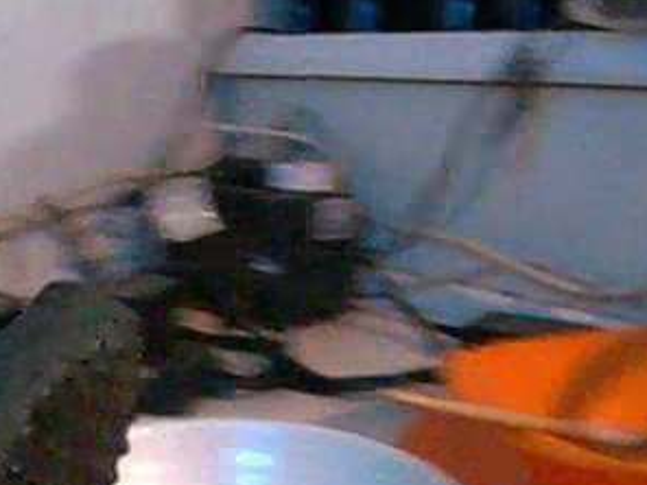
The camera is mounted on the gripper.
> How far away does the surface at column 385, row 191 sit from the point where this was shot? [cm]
Approx. 71.7 centimeters
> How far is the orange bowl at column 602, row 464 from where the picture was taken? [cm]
Approx. 33.9 centimeters
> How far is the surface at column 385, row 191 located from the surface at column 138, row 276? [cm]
Approx. 24.9 centimeters
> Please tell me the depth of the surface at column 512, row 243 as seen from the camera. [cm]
Approx. 62.4 centimeters
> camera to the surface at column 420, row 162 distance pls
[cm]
Approx. 68.5 centimeters
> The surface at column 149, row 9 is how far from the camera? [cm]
Approx. 79.2 centimeters
